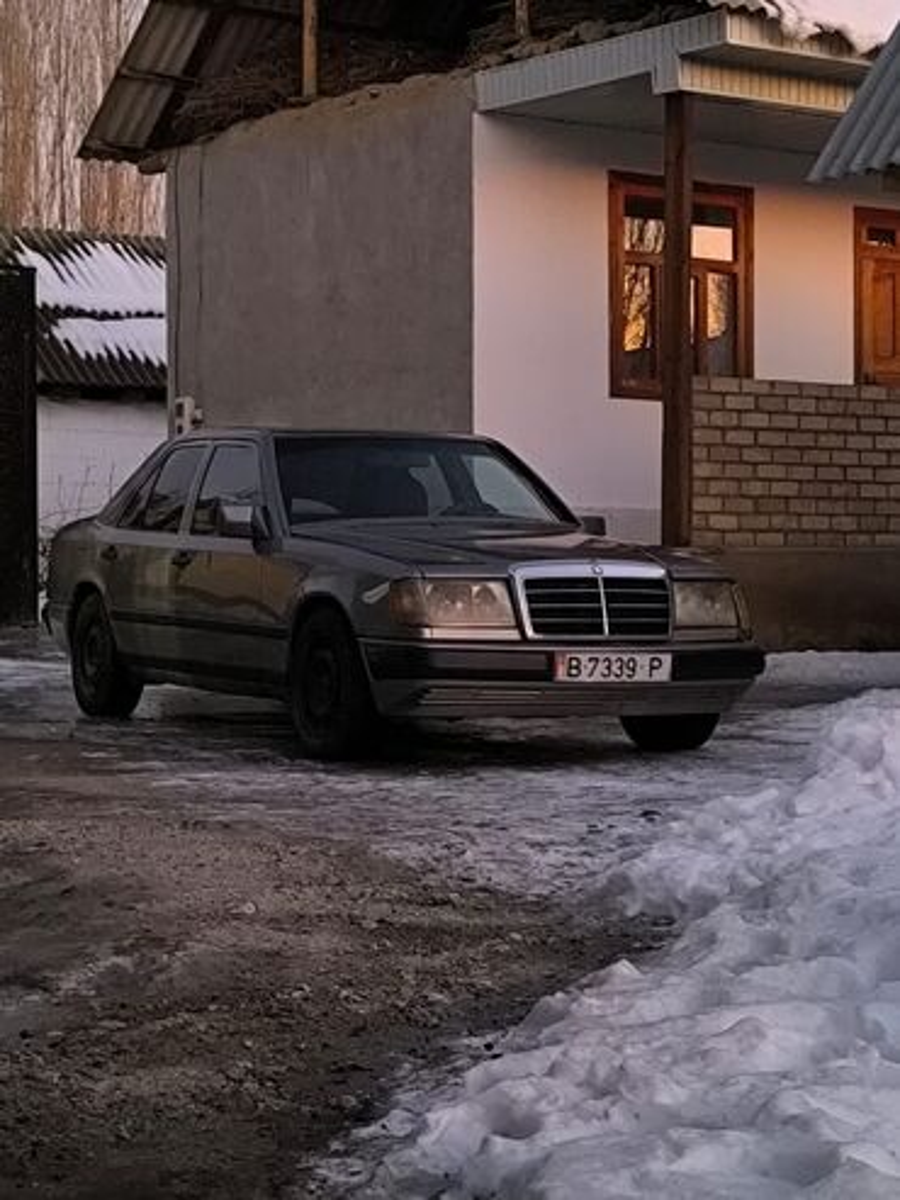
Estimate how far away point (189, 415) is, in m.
18.664
